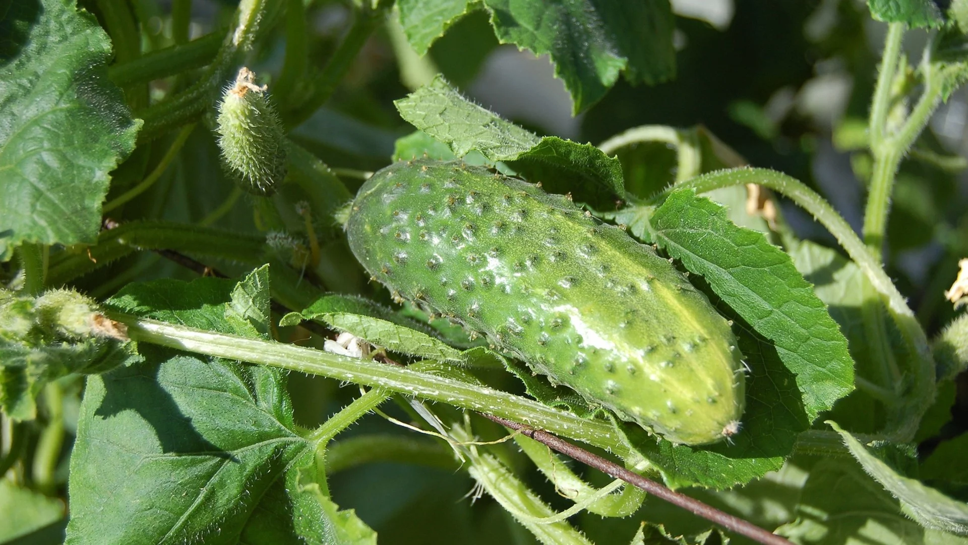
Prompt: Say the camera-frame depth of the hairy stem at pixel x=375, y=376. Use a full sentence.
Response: The depth of the hairy stem at pixel x=375, y=376 is 25.4 centimetres.

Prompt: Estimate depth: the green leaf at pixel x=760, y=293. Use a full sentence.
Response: Seen from the camera, the green leaf at pixel x=760, y=293 lies at a depth of 25.6 centimetres.

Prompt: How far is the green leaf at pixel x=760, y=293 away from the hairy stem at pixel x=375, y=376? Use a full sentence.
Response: distance from the green leaf at pixel x=760, y=293 to the hairy stem at pixel x=375, y=376 is roughly 8.8 centimetres

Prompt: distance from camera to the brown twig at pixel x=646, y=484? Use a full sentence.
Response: Measured from the camera, the brown twig at pixel x=646, y=484 is 25.3 centimetres away.

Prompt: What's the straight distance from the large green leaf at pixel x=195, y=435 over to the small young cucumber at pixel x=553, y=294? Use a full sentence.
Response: The estimated distance from the small young cucumber at pixel x=553, y=294 to the large green leaf at pixel x=195, y=435 is 8.7 centimetres.

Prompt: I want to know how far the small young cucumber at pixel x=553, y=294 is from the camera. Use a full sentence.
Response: The depth of the small young cucumber at pixel x=553, y=294 is 24.5 centimetres.

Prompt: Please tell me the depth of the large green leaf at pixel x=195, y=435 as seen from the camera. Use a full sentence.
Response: The distance from the camera to the large green leaf at pixel x=195, y=435 is 25.8 centimetres.

